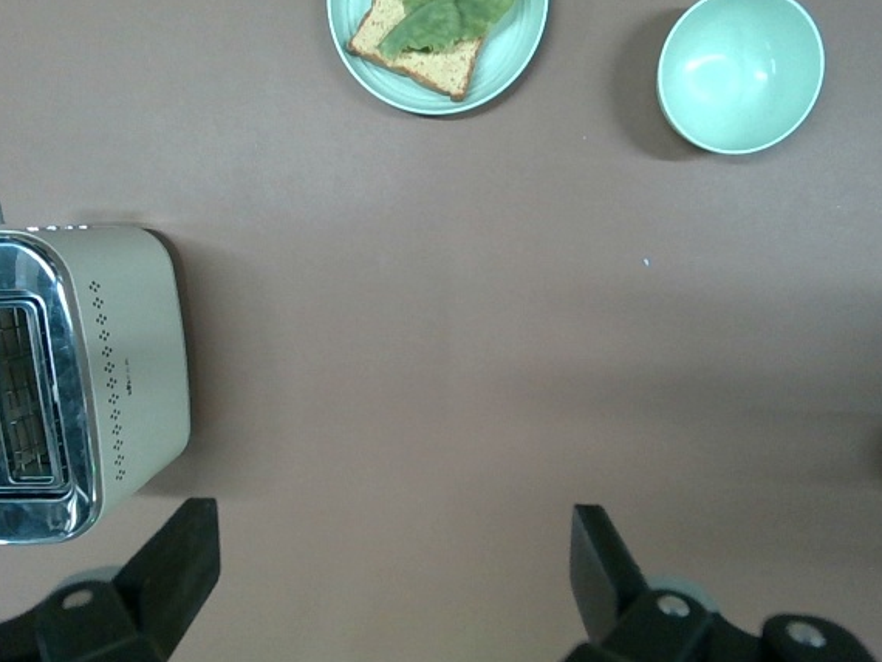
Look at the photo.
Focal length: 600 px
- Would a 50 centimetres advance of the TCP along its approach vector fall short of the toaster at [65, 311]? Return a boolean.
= False
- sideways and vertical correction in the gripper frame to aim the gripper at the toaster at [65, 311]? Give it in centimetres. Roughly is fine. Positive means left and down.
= [+27, -4]
